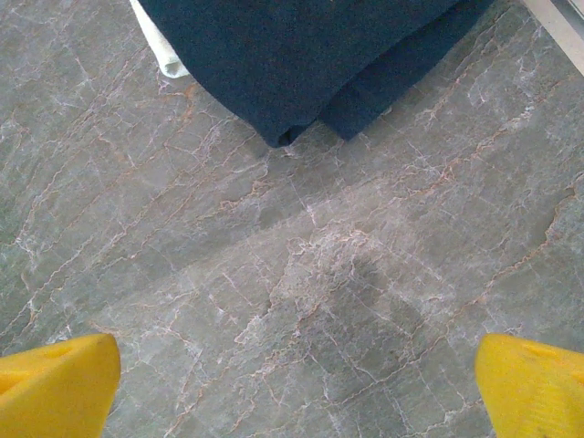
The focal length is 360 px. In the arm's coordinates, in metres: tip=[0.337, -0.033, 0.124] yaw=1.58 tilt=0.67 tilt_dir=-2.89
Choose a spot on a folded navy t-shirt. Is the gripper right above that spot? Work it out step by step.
Folded navy t-shirt: pixel (301, 55)
Going straight down, the gripper lands at: (332, 316)
Error right in the picture: about -0.005 m
Error up in the picture: about 0.112 m
Picture right, in the arm's axes = (cos(yaw), sin(yaw)) = (cos(1.58), sin(1.58)) = (-0.009, 1.000)
Picture up, in the arm's axes = (-sin(yaw), cos(yaw)) = (-1.000, -0.009)
Move = error right * picture right + error up * picture up = -0.005 * (-0.009, 1.000) + 0.112 * (-1.000, -0.009) = (-0.112, -0.006) m
Goal = tip + move = (0.337, -0.033) + (-0.112, -0.006) = (0.225, -0.039) m
Distance to move = sqrt((-0.112)^2 + (-0.006)^2) = 0.112 m
Lined up (within 0.02 m)? 0.112 >= 0.02, so no
